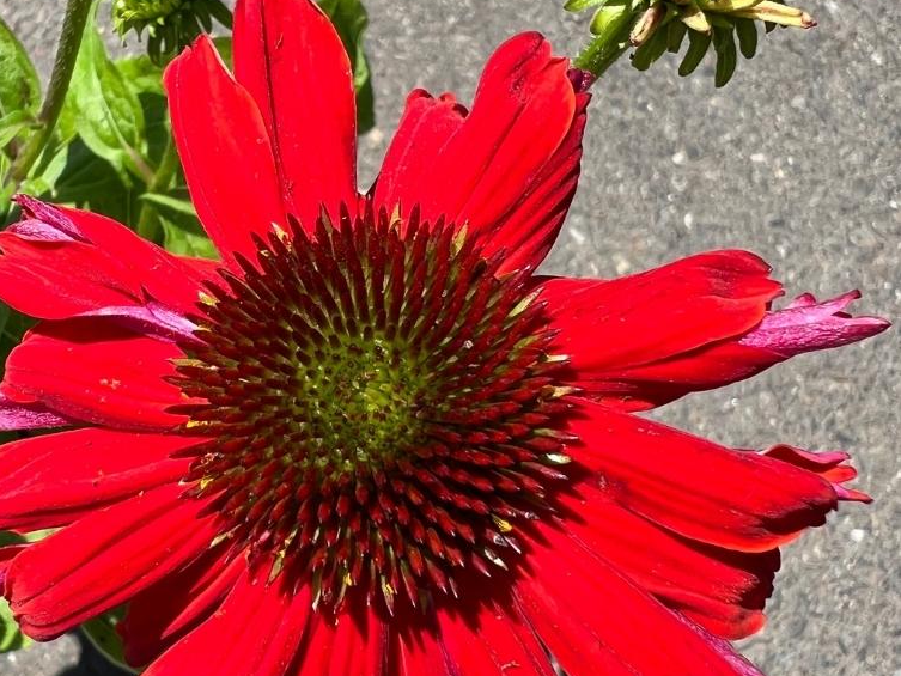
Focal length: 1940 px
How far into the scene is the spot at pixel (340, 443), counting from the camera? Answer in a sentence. The camera sees the spot at pixel (340, 443) at a depth of 0.193 meters.
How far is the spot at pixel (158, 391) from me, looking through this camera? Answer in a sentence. Seen from the camera, the spot at pixel (158, 391) lies at a depth of 0.199 meters.
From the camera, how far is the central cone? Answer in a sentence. By my estimate, the central cone is 0.194 meters from the camera.
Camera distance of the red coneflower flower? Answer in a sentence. The camera depth at the red coneflower flower is 0.194 meters.
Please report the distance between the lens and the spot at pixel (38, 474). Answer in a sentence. The spot at pixel (38, 474) lies at roughly 0.192 meters from the camera.
